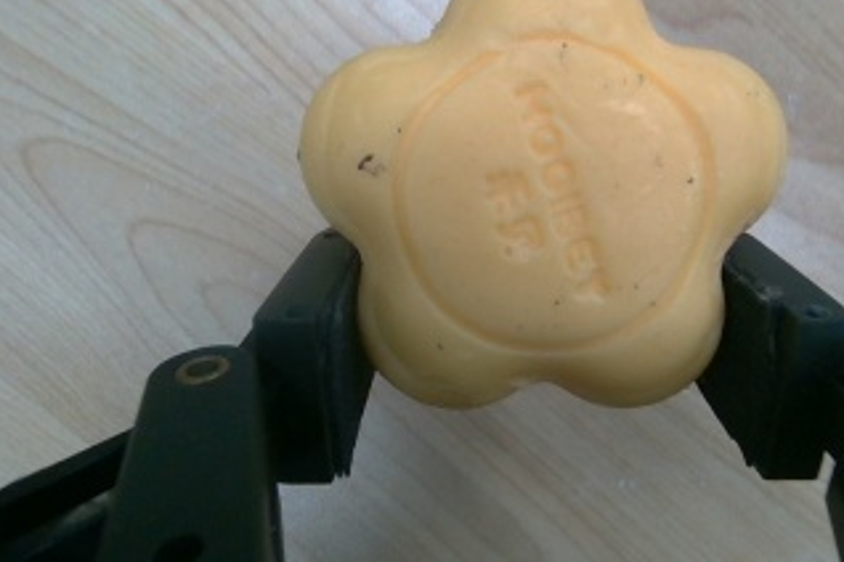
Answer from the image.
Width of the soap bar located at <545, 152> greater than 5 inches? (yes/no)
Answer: No
